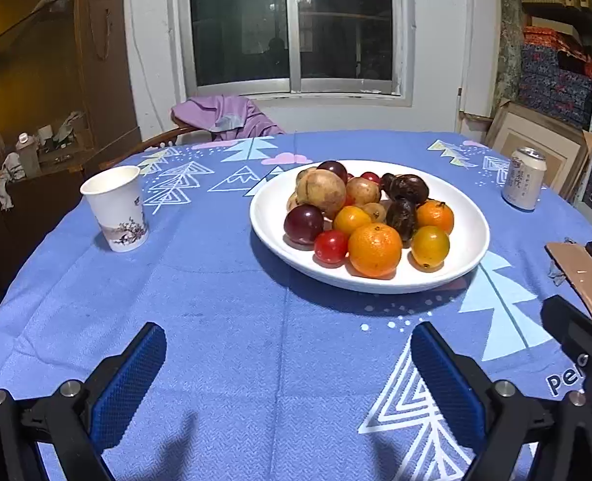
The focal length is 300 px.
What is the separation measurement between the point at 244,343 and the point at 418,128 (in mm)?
1536

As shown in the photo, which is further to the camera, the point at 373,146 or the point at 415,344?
the point at 373,146

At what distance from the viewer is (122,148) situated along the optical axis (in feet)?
3.664

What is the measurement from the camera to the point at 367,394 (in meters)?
0.174

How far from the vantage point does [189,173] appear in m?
0.490

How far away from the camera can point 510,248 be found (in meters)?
0.293

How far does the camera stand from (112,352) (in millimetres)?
193

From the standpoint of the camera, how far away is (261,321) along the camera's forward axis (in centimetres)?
22.9

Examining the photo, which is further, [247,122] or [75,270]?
[247,122]

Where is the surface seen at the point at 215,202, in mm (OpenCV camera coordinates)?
(-110, -52, 397)

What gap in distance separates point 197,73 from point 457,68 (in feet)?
4.467

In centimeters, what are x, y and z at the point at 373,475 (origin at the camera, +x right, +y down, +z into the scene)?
(4.5, 13.3, 12.7)

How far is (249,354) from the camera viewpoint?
0.203 meters

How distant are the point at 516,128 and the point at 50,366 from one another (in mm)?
1746

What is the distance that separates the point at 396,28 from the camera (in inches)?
47.32

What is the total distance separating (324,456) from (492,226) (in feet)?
1.125

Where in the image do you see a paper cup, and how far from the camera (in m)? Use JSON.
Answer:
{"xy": [116, 209], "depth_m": 0.276}

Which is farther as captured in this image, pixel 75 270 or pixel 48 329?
pixel 75 270
